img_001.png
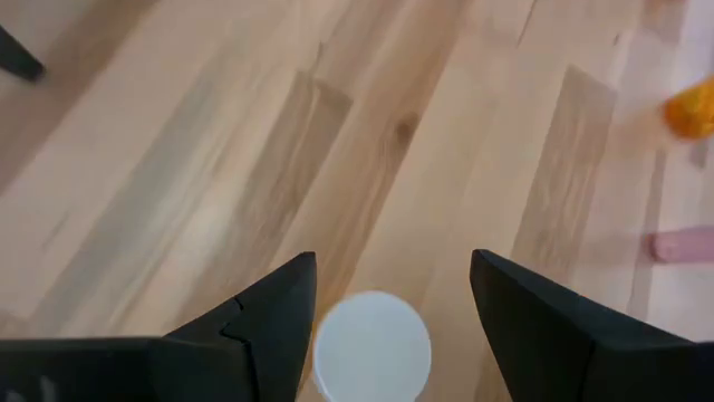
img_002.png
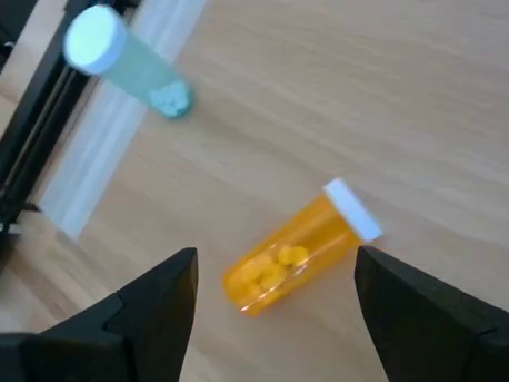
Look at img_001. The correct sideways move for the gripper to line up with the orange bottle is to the right.
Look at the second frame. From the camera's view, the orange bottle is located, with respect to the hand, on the right.
